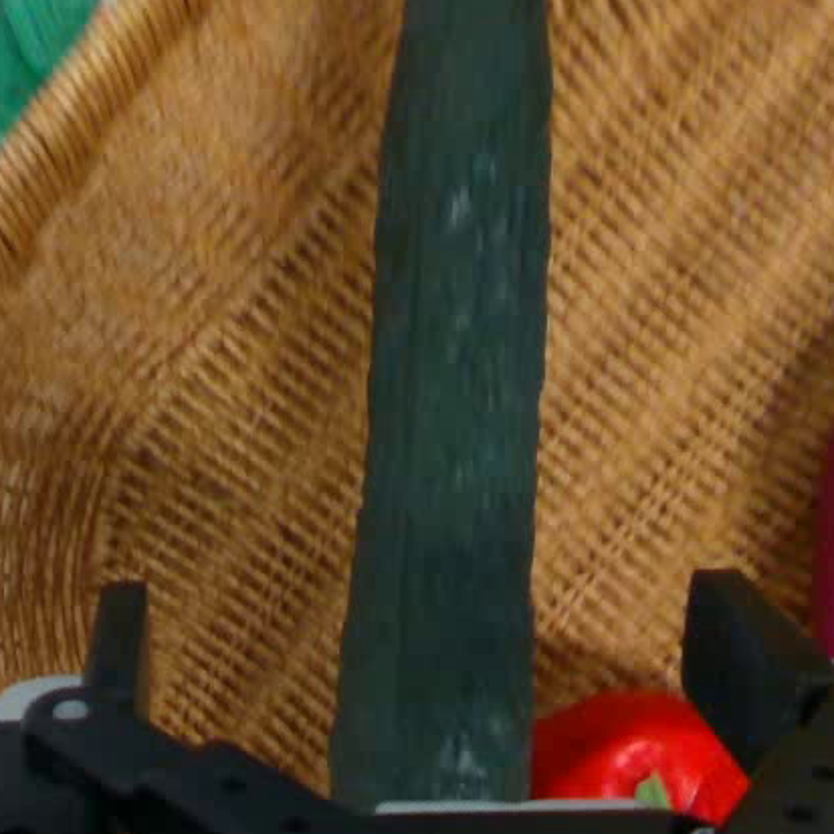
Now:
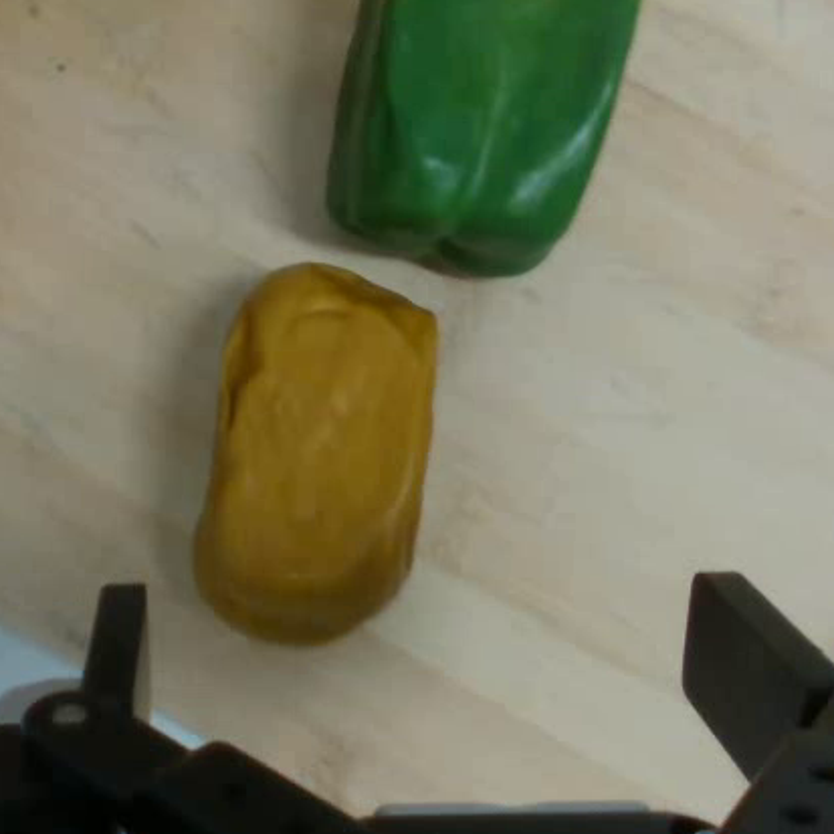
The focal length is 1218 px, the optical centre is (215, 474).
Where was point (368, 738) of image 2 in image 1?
out of view
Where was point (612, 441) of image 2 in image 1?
out of view
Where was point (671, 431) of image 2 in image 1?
out of view
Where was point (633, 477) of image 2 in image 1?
out of view
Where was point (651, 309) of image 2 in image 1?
out of view
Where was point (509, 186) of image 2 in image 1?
out of view
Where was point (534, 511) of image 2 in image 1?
out of view
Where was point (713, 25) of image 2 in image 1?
out of view
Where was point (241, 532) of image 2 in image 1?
out of view
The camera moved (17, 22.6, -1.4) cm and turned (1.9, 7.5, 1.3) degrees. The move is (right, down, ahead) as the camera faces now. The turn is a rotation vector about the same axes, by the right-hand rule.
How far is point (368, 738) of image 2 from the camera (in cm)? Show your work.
Match in image 1: out of view, so can't triangulate
Depth ≈ 31.5 cm
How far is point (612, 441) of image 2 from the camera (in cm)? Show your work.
Match in image 1: out of view, so can't triangulate
Depth ≈ 32.7 cm
